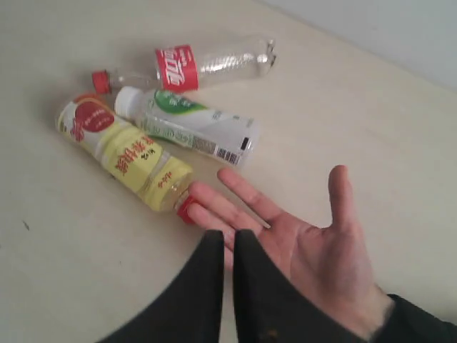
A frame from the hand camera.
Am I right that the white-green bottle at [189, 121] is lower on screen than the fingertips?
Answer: No.
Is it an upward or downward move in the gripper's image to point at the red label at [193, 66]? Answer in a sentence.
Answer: The gripper, to aim squarely at the red label at [193, 66], must move in the image up.
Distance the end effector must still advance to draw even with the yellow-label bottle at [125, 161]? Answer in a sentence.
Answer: Depth-wise, along the approach, the yellow-label bottle at [125, 161] lies in front of the fingers by 24.5cm.
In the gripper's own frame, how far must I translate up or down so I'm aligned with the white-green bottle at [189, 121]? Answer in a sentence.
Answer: The up/down move of the end effector in its own frame that lines it up with the white-green bottle at [189, 121] is 2.7cm down.
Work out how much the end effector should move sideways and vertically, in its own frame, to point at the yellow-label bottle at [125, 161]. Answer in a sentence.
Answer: The in-plane displacement from the gripper axis to the yellow-label bottle at [125, 161] amounts to 10.6cm to the left and 5.9cm down.
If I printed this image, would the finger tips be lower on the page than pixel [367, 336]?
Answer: No.
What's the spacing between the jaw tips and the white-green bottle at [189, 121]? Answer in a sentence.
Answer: Measured at the fingertips, my distance to the white-green bottle at [189, 121] is 28.8cm.
